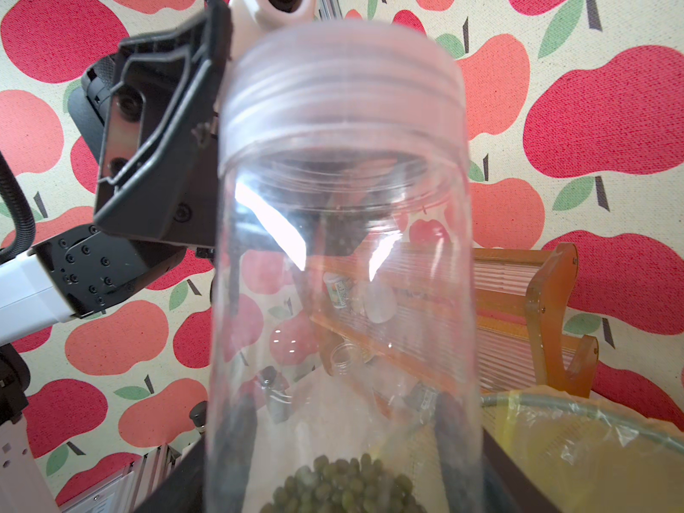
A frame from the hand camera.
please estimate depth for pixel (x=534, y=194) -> 17.9 inches
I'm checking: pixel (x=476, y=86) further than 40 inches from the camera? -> no
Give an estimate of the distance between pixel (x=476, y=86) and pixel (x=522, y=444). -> 18.9 inches
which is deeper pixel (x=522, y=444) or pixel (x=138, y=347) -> pixel (x=138, y=347)
